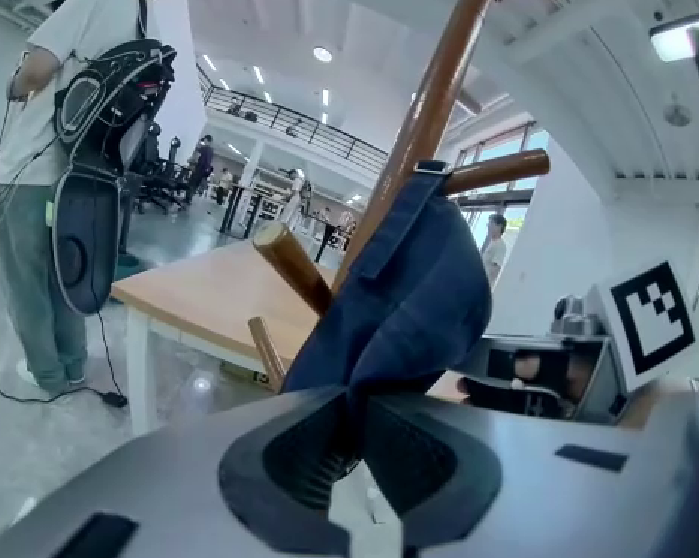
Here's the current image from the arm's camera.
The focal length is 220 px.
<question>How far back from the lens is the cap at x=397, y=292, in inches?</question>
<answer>4.2</answer>
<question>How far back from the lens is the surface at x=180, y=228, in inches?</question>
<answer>96.2</answer>
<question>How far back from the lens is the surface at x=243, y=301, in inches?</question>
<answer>20.1</answer>
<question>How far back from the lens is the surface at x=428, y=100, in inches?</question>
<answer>5.3</answer>
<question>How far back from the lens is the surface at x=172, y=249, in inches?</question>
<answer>71.6</answer>
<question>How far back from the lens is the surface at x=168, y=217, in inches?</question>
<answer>101.7</answer>
